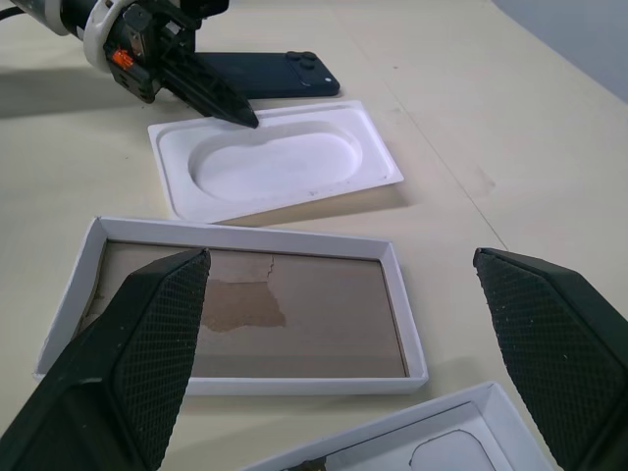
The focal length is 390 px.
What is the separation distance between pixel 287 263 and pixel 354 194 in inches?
3.67

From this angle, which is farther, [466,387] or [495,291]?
[466,387]

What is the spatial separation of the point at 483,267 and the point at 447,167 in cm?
28.0

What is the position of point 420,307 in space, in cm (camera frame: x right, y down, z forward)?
(7.2, 4.7, 25.0)

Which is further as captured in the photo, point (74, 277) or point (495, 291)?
point (74, 277)

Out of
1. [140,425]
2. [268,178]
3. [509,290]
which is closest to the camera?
[140,425]

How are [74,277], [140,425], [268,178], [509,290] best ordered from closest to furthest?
[140,425] < [509,290] < [74,277] < [268,178]

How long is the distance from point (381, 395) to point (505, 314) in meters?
0.14

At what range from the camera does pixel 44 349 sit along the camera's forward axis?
0.584 ft

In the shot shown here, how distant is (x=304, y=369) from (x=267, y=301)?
4.6 centimetres

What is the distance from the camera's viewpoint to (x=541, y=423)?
2.92 inches

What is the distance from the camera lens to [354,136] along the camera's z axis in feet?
1.06

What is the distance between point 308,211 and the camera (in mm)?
291

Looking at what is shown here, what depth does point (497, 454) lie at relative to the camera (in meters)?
0.20

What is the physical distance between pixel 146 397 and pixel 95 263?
18.3 centimetres

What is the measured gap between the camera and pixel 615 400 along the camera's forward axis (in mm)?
57

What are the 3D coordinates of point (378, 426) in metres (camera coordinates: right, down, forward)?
(0.034, 0.093, 0.186)

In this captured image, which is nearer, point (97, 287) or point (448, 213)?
point (97, 287)

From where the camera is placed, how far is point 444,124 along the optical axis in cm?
40.4

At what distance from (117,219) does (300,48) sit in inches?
12.88

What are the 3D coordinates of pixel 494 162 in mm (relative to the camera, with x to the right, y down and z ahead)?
(181, -71, 375)

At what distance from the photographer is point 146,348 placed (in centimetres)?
6.4

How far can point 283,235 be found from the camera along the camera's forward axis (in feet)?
0.80
